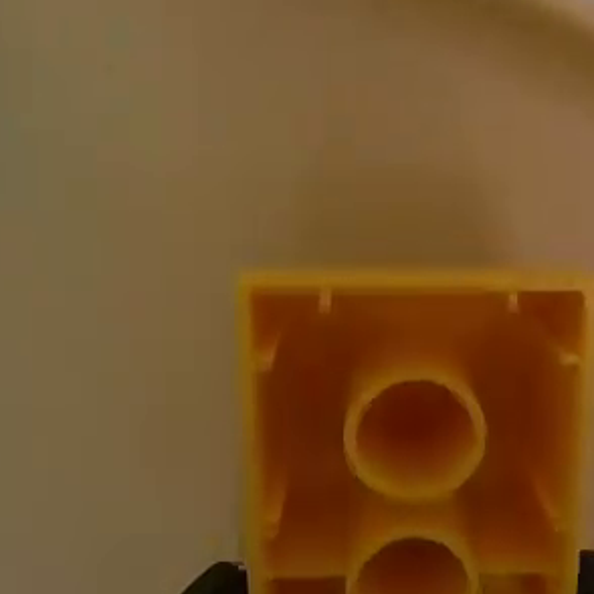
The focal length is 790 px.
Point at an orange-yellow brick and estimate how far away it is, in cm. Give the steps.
Position in the image: (271, 489)
Opposite edges: (245, 532), (578, 532)
Size in the image = 578 − 245 = 333 px
Real size ≈ 3.3 cm
Depth = focal length × real size / size in the image = 790 × 3.3 / 333 = 7.8 cm
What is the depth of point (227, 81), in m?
0.09
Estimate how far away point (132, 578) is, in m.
0.10
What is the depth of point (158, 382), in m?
0.10
